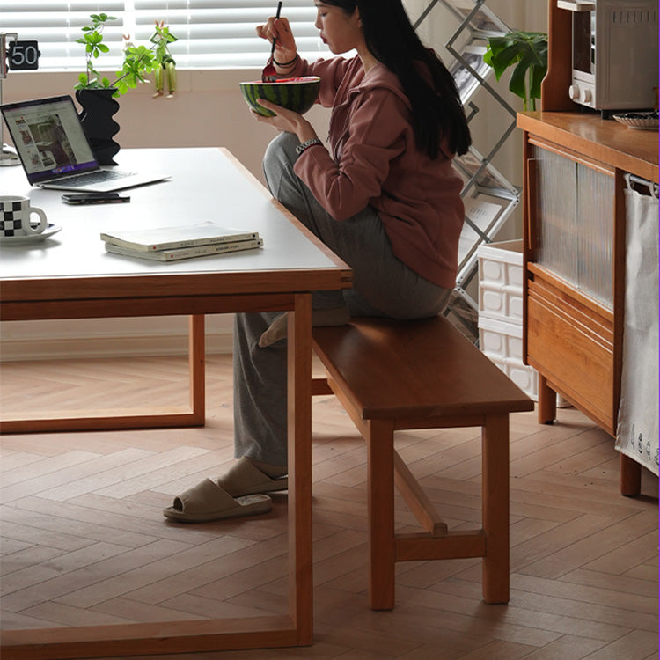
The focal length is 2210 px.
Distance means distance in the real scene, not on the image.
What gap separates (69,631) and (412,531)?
114 cm

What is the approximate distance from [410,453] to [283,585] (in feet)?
5.14

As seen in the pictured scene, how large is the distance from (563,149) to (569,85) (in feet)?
2.24

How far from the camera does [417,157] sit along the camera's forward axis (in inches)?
193

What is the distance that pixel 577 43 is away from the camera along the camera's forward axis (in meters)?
6.38

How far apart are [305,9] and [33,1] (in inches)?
40.0

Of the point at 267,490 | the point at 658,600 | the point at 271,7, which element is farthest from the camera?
the point at 271,7

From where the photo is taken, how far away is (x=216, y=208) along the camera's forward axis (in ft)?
15.7

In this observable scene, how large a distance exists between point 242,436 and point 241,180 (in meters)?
0.64

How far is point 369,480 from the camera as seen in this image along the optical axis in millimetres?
4293

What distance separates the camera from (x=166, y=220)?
4.51 m

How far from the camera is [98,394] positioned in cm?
717

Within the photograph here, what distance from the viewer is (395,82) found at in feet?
15.9

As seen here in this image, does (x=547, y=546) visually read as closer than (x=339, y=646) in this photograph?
No

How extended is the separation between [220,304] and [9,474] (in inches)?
87.0

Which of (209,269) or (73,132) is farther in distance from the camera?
(73,132)

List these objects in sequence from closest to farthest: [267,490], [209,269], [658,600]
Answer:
[209,269]
[658,600]
[267,490]

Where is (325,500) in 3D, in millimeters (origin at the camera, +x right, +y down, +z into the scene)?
(-12, 420, 5452)

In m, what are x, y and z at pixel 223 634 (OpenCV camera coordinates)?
(-0.20, 0.56, 4.09)

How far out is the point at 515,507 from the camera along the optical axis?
5356 mm

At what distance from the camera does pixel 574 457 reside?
6.01 metres

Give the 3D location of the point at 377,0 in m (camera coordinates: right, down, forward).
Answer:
(0.11, -0.75, 5.03)

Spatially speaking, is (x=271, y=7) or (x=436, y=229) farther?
(x=271, y=7)
